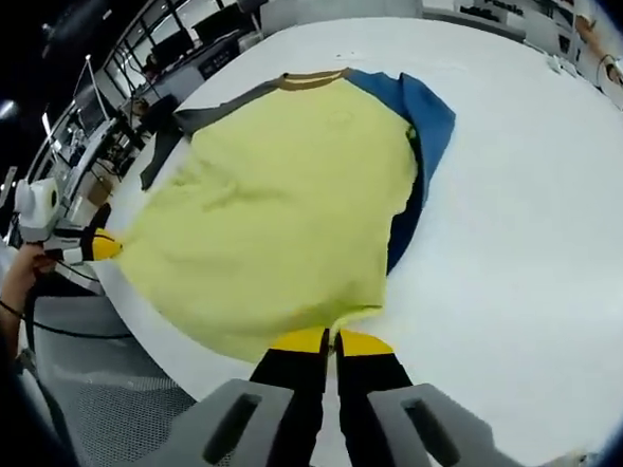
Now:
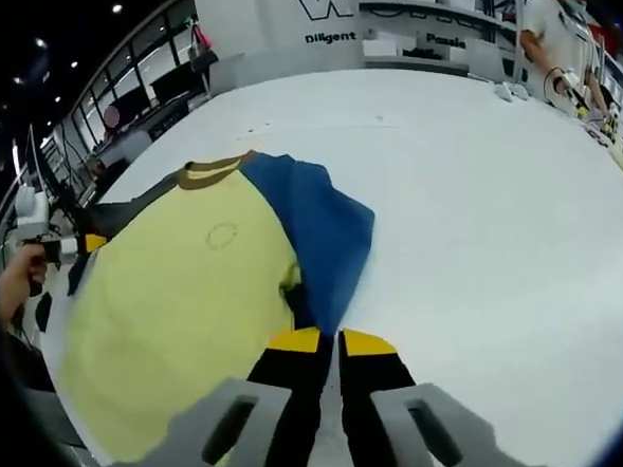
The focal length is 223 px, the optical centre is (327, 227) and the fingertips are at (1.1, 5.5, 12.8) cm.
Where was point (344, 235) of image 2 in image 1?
[441, 129]
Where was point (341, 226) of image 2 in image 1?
[439, 121]
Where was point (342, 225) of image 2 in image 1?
[439, 120]
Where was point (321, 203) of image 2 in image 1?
[424, 101]
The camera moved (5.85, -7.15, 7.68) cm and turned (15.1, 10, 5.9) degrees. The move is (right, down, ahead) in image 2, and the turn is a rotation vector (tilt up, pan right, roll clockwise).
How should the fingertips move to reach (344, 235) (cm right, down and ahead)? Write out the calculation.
Match in image 1: (441, 129)
Lens distortion: too large to triangulate
Estimated depth ≈ 15.6 cm
Right of the camera = (x - centre x) · depth / focal length = (344 - 327) · 15.6 / 223 = 1.2 cm
Down from the camera = (y - centre y) · depth / focal length = (235 - 227) · 15.6 / 223 = 0.6 cm
From the fingertips = (right, down, depth) - fingertips = (1.2, 0.6, 15.6) - (1.1, 5.5, 12.8) = (0.1, -4.9, 2.8) cm
Would closing now pinch that exact spot? no
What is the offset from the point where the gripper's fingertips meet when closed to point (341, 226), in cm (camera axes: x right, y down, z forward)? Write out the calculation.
Match in image 1: (439, 121)
Lens distortion: too large to triangulate
Estimated depth ≈ 16.0 cm
Right of the camera = (x - centre x) · depth / focal length = (341 - 327) · 16.0 / 223 = 1.0 cm
Down from the camera = (y - centre y) · depth / focal length = (226 - 227) · 16.0 / 223 = -0.1 cm
From the fingertips = (right, down, depth) - fingertips = (1.0, -0.1, 16.0) - (1.1, 5.5, 12.8) = (-0.1, -5.6, 3.2) cm
Would closing now pinch that exact spot? no
